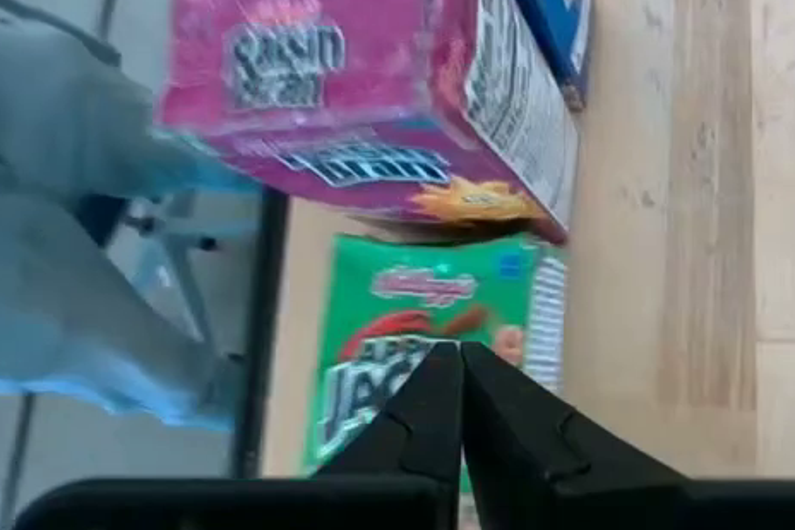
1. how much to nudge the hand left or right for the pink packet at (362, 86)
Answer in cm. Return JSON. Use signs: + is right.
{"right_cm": -2}
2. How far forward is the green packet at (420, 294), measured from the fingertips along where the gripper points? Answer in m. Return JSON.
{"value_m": 0.06}
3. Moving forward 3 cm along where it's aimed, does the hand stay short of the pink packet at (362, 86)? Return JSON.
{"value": false}
